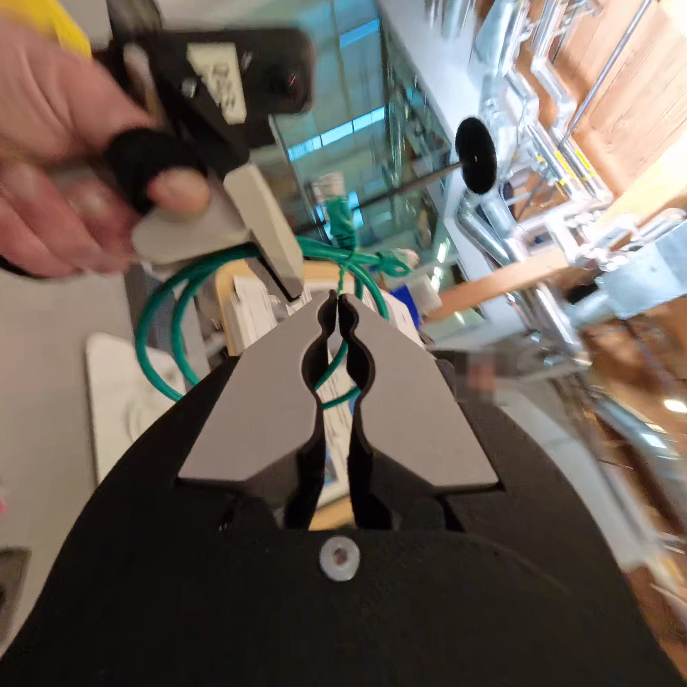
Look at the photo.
distance from the point at (154, 70) to the point at (485, 118) (m)?
3.55 m
Could you check which is nearer to the camera, the point at (515, 208) or the point at (510, 504)?
the point at (510, 504)
Report the depth value at the point at (485, 118). I need it in m.
2.85 m
Looking at this photo, what's the depth of the point at (199, 57) (m)?
0.17 m
